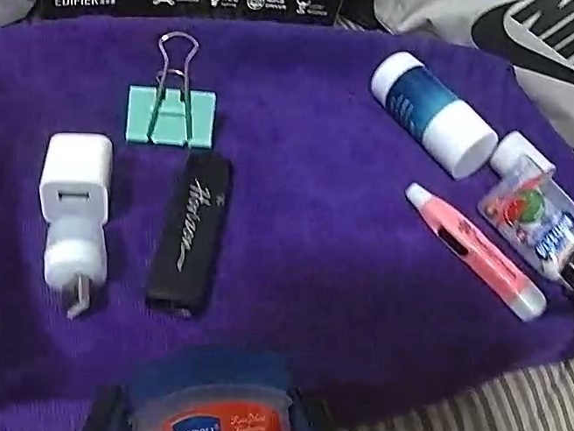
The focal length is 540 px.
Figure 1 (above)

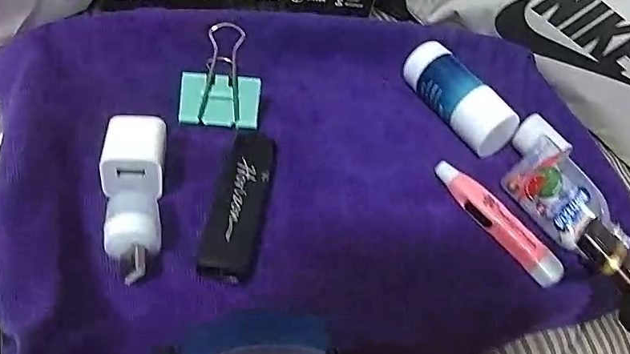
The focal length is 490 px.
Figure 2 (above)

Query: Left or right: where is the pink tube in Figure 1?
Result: right
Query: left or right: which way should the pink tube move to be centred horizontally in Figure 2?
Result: left
